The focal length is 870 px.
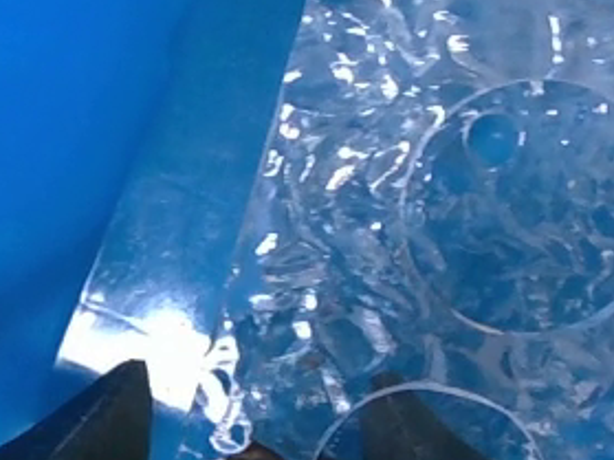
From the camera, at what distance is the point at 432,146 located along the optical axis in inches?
4.75

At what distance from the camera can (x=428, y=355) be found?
0.421ft

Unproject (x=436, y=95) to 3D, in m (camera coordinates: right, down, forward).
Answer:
(0.017, -0.018, 0.119)

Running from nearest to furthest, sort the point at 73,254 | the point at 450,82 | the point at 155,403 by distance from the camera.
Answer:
1. the point at 450,82
2. the point at 73,254
3. the point at 155,403

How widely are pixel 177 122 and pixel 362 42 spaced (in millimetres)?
77

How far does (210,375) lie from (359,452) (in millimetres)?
26

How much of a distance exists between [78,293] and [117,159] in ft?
0.121

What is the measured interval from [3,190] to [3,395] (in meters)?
0.062

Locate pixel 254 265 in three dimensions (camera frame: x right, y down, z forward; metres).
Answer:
(-0.008, 0.005, 0.127)

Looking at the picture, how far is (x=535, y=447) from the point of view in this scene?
0.430ft

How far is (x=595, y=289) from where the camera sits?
125 millimetres

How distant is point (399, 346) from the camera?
128 mm

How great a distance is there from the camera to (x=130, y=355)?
19.7cm

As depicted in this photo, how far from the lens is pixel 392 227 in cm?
12.4

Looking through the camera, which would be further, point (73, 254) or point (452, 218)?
point (73, 254)

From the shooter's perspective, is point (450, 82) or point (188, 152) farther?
point (188, 152)

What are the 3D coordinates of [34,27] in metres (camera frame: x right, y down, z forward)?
(-0.035, -0.026, 0.110)

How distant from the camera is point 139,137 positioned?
182 mm

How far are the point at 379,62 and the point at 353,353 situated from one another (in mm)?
42

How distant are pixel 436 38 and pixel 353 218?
0.088 ft

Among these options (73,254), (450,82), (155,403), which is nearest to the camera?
(450,82)

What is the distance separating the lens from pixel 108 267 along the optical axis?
7.62 inches

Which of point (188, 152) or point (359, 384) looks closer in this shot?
point (359, 384)
